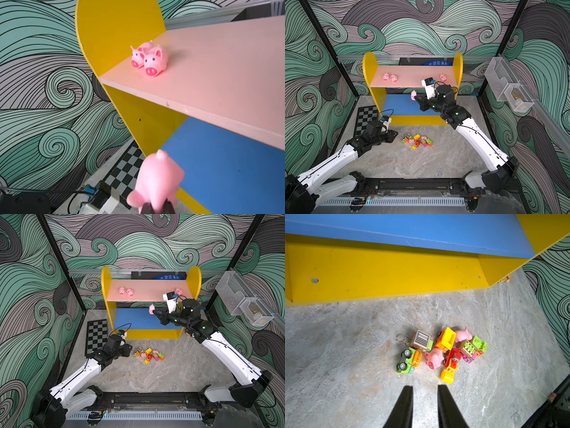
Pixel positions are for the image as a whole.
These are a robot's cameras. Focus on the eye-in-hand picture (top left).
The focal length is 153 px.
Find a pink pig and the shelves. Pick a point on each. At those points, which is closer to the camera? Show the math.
Pink pig: pixel (157, 177), depth ≈ 9.6 cm
Shelves: pixel (152, 124), depth ≈ 43.1 cm
Comparison: 9.6 < 43.1
Answer: pink pig
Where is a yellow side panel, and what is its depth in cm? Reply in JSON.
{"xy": [117, 24], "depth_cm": 29.0}
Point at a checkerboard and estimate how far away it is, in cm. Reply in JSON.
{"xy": [126, 172], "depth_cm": 59.1}
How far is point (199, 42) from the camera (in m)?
0.235
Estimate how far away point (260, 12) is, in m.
0.324
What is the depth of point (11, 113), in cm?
51.6
